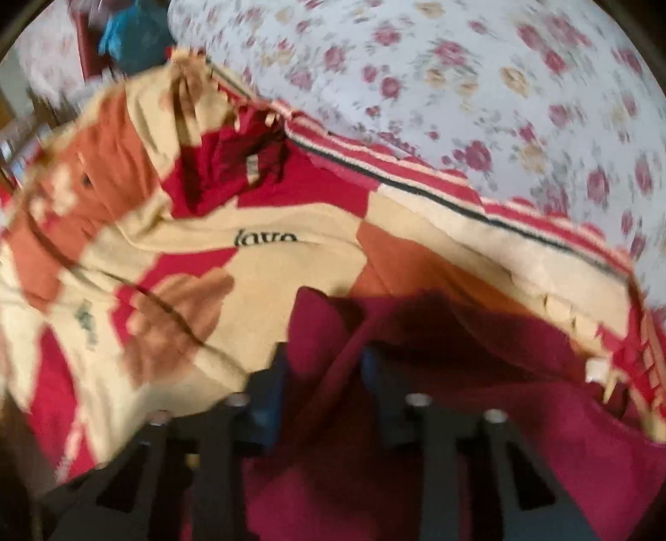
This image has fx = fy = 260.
The spot at pixel 413,363 lies at roughly 123 millimeters from the camera.
The z-distance from the camera to the spot at pixel 372,228 is 187 millimeters.
The distance from the spot at pixel 509,435 to the spot at pixel 407,398 is 39 millimeters.
Looking at the spot at pixel 138,386 and the spot at pixel 145,149, what sits nearer the lens is the spot at pixel 138,386.
